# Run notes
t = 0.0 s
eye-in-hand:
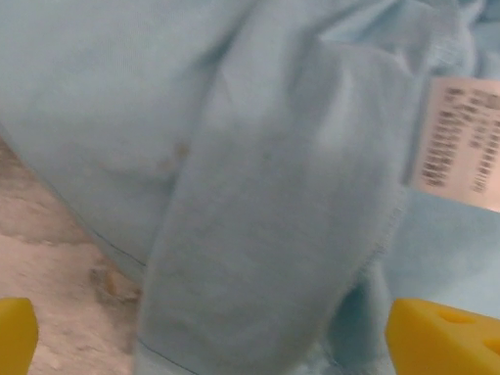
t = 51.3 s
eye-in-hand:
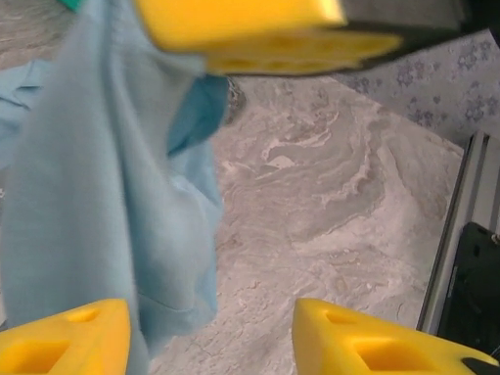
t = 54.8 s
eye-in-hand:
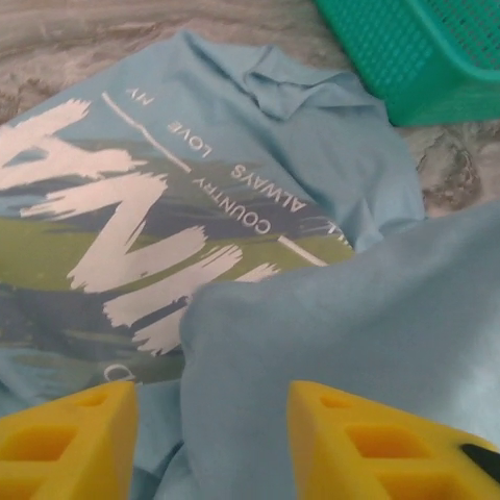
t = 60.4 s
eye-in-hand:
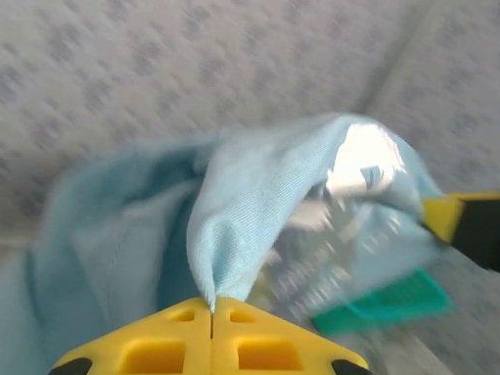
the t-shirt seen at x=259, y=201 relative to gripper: 1 centimeter right, 2 centimeters up and 3 centimeters forward
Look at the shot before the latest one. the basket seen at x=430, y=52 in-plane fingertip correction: 20 centimeters right and 8 centimeters up
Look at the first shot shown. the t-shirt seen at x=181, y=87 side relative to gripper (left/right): Left
